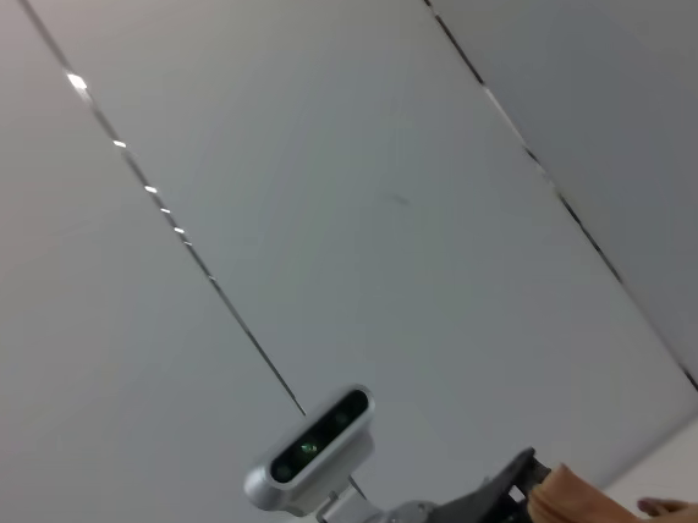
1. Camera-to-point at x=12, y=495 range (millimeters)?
818mm
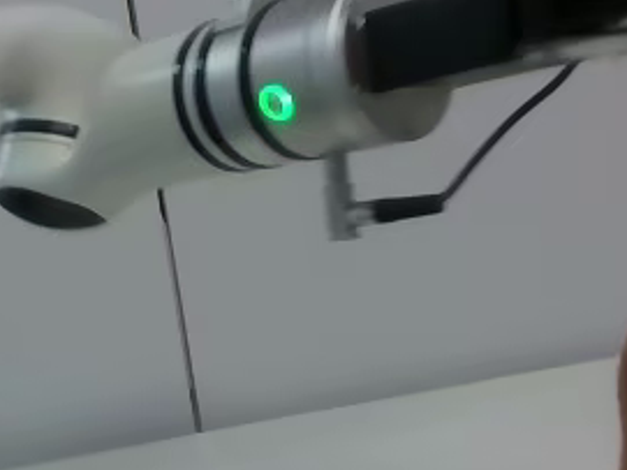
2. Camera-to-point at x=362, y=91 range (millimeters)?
459mm
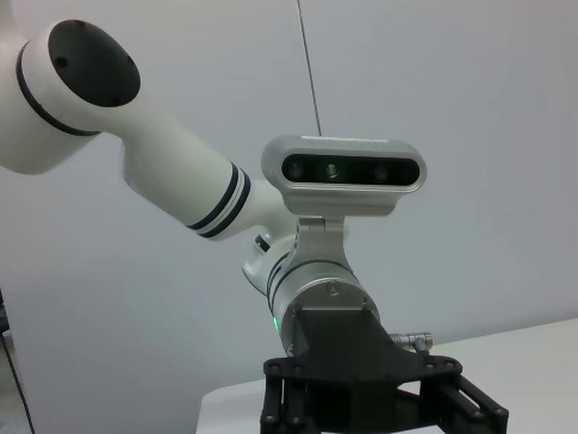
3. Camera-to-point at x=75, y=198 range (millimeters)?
843mm
